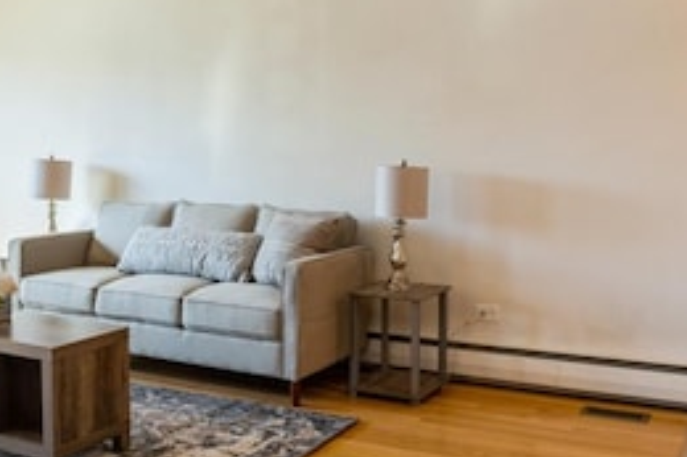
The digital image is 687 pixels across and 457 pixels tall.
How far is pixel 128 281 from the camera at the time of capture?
4.75 metres

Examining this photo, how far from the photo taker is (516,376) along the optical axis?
4547 mm

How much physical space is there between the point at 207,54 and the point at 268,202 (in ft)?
3.28

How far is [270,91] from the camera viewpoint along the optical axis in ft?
16.9

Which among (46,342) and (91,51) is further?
(91,51)

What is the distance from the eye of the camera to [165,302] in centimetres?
448

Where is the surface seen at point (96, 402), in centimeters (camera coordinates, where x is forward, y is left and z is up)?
(343, 96, -67)

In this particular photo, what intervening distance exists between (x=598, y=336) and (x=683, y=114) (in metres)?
1.16

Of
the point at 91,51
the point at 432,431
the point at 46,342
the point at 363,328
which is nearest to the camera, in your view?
the point at 46,342

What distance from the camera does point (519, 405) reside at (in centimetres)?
427

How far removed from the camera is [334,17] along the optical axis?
193 inches

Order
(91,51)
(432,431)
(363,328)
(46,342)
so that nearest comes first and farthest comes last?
(46,342), (432,431), (363,328), (91,51)

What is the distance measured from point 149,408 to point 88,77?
8.45ft

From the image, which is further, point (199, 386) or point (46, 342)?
point (199, 386)

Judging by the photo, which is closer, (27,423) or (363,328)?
(27,423)

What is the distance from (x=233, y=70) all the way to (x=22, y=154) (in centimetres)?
184

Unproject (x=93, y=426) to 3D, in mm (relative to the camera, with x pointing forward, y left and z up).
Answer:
(3419, 961, -760)

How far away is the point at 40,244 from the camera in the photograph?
5.17 metres

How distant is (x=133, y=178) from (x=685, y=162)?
3.35 m

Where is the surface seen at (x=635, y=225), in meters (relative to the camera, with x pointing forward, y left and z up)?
(4.25, -1.43, 0.02)

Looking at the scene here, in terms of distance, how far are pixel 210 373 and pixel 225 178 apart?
47.6 inches

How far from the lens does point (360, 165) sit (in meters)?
4.90

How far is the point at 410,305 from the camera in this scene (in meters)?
4.55
